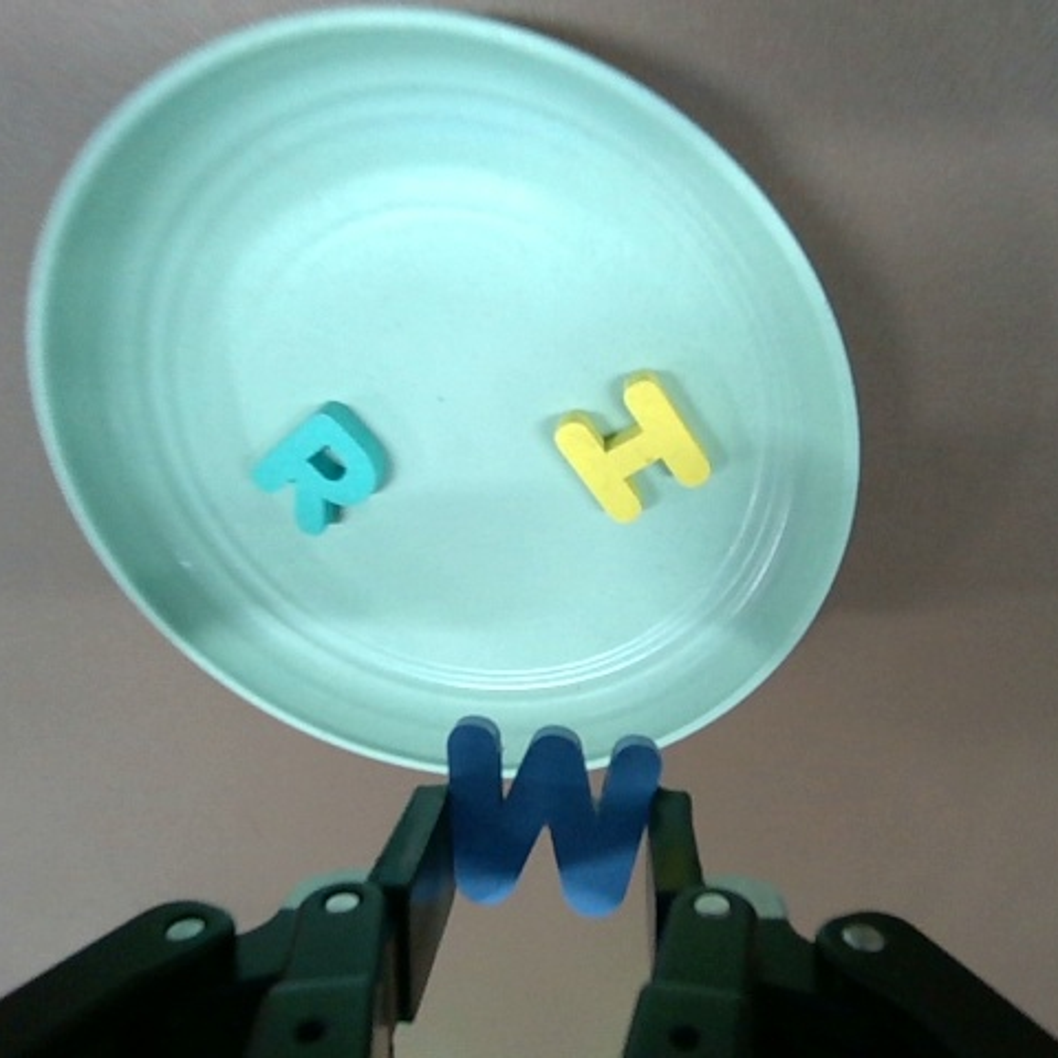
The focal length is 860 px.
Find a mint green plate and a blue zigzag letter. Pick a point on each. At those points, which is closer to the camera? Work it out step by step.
Mint green plate: pixel (430, 221), depth ≈ 19.6 cm
Blue zigzag letter: pixel (494, 832), depth ≈ 15.2 cm
Depths: 15.2 < 19.6
Closer: blue zigzag letter
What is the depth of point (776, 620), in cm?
22.2
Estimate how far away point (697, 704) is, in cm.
23.9
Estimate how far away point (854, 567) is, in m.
0.24
